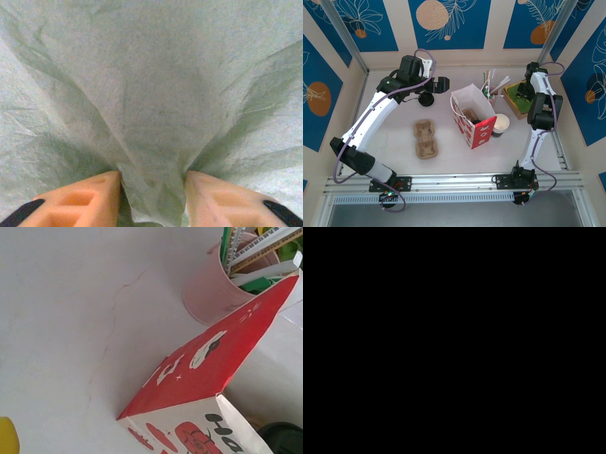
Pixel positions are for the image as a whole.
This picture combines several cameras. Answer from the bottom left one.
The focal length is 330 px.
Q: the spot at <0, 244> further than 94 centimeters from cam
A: No
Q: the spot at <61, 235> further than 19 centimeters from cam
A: Yes
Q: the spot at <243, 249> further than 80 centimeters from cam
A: No
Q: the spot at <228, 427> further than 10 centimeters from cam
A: Yes
